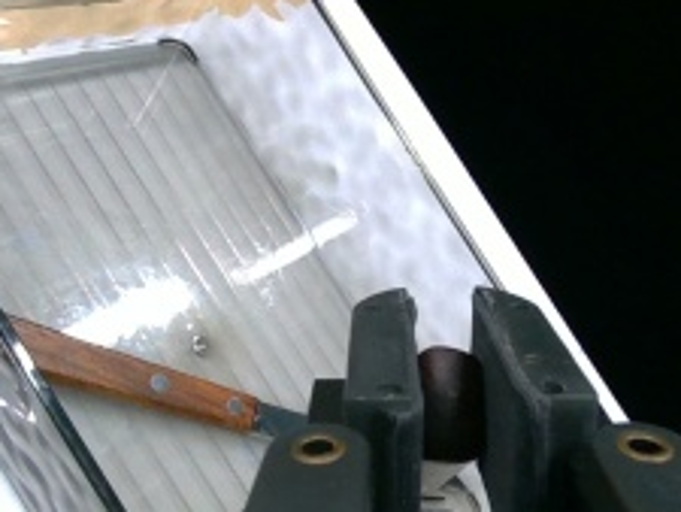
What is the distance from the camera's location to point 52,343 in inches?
8.07

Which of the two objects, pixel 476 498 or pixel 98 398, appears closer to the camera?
pixel 98 398

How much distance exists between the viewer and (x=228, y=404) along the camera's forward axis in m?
0.23

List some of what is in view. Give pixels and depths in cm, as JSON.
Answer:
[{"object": "wooden-handled knife", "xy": [158, 383], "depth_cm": 21.8}]

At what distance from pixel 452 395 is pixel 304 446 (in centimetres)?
3.0

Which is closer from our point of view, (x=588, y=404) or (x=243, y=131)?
(x=588, y=404)

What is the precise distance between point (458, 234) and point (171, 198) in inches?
4.48

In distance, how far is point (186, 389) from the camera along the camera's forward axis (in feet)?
0.73

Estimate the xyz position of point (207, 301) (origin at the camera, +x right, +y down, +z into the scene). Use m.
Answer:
(-0.050, 0.018, 0.255)

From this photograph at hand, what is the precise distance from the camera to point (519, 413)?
75 mm

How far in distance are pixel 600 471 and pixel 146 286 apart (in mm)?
205

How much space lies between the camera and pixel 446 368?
0.10m

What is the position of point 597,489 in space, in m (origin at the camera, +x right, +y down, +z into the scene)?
(0.027, 0.024, 0.065)

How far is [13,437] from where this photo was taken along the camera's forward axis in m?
0.17

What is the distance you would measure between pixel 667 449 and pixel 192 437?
189 millimetres

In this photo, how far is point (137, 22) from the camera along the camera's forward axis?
0.28 metres

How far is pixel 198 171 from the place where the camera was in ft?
0.92

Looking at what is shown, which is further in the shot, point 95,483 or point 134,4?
point 134,4
